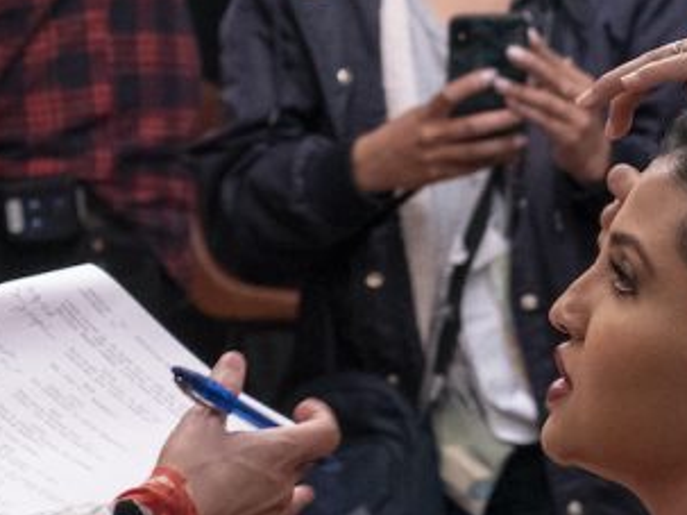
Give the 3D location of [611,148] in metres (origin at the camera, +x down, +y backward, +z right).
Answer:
(-0.14, -3.04, 0.33)

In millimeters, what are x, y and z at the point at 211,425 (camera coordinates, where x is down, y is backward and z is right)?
(118, -1674, -92)

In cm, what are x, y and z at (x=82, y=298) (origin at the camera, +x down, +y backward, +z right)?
(3, -192, -21)

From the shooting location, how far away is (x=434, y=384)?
3.06 m

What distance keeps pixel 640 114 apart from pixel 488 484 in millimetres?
511

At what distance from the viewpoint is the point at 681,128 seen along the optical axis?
6.21ft

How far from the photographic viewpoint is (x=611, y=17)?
3208 mm

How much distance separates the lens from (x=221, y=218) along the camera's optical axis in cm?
319

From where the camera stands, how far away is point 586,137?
3.00 meters

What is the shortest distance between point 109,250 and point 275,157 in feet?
2.27

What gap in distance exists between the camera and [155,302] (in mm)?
3756

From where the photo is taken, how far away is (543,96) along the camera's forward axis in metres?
2.96

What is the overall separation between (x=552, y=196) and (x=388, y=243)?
8.6 inches

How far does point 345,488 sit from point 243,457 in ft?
4.32

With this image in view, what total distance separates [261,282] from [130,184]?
65cm

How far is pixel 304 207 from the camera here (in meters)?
3.08

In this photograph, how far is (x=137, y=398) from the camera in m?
1.91
